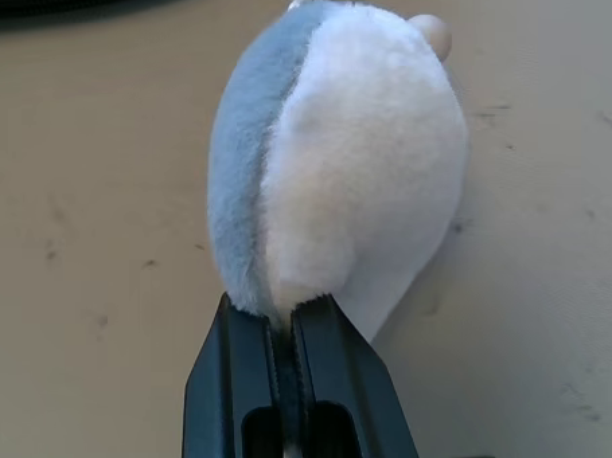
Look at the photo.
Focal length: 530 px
Where along the depth axis is the spot at pixel (440, 371), counting from the camera?
Approximately 6.0 inches

Compute the depth of the spot at pixel (14, 172) in camera coordinates.
Approximately 6.7 inches

What distance separates the spot at pixel (599, 359) from the camera?
Approximately 6.0 inches

how far away is the spot at pixel (604, 7) from the camera in this shot
Approximately 6.3 inches

Tell me the distance from the camera to the spot at pixel (482, 251).
Approximately 6.2 inches

I want to know how far the spot at pixel (599, 359) is from the spot at pixel (440, 371).
Approximately 1.8 inches

